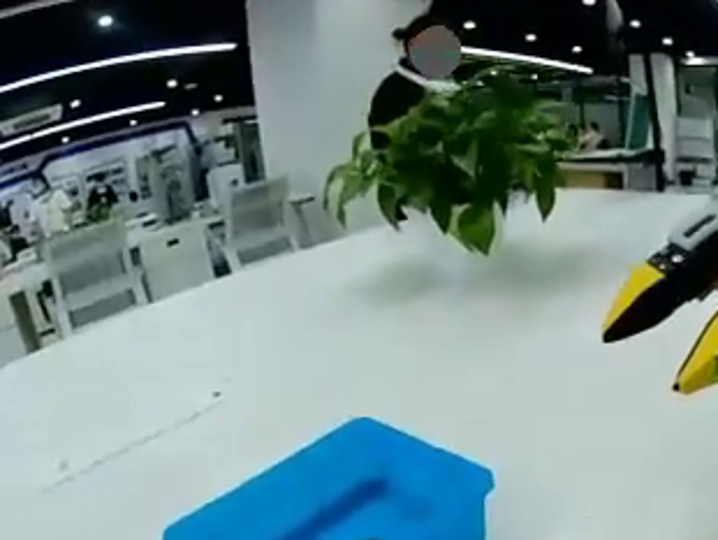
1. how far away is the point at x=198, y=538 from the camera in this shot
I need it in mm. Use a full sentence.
Seen from the camera, the point at x=198, y=538 lies at a depth of 254 millimetres.
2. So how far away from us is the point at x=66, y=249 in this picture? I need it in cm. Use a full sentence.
The camera sees the point at x=66, y=249 at a depth of 215.1 centimetres.
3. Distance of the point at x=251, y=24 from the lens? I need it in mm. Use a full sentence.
Looking through the camera, the point at x=251, y=24 is about 3736 millimetres away.
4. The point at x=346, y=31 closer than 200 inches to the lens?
Yes.
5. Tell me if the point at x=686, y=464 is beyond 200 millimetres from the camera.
Yes.
